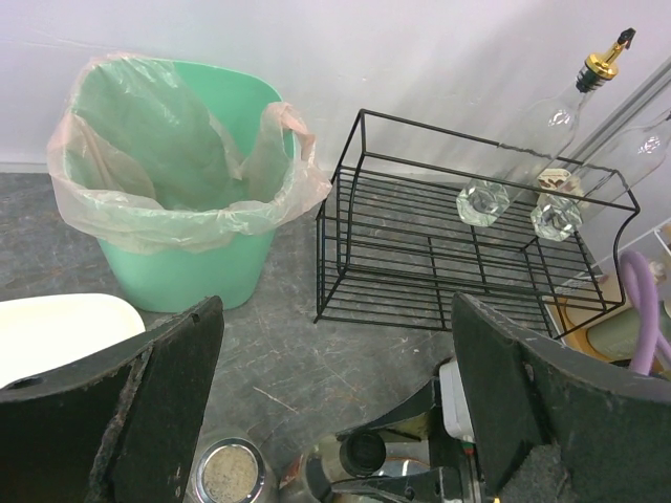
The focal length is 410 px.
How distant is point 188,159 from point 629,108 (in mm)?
869

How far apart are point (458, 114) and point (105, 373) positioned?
0.794 metres

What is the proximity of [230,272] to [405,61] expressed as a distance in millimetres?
432

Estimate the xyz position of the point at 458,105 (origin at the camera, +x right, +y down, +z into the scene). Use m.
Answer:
(0.215, -0.271, 0.753)

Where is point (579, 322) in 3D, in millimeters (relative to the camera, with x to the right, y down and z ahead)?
(434, 128, 747)

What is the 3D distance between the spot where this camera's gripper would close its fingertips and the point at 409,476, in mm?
197

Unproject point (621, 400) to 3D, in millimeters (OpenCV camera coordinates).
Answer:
(41, 22, 59)

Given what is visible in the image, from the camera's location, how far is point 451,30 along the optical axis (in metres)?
0.617

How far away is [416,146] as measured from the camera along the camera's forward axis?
0.823m

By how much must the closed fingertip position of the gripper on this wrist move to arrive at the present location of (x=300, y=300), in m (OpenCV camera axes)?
(-0.062, 0.055, 0.490)

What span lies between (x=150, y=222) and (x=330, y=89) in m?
0.418

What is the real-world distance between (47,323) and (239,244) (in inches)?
10.34

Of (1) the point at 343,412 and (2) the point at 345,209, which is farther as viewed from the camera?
(2) the point at 345,209

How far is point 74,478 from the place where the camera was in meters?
0.068

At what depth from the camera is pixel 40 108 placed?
574mm

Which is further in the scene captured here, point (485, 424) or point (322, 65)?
point (322, 65)

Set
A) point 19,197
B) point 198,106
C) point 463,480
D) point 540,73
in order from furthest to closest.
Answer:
point 540,73 > point 19,197 > point 198,106 > point 463,480

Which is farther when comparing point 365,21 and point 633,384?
point 365,21

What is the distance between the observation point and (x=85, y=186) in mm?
378

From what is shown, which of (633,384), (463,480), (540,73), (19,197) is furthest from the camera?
(540,73)

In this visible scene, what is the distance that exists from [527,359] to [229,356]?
1.722ft

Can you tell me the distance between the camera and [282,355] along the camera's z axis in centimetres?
58.4

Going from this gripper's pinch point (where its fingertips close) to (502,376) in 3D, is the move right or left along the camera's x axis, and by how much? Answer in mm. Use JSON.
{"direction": "right", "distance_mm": 43}

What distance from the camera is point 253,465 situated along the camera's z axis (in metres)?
0.410

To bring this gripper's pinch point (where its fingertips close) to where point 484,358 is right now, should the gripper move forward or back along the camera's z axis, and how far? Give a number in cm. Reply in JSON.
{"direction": "back", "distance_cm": 3.5}

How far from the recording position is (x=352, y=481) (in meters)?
0.306

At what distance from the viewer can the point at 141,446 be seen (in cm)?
8.8
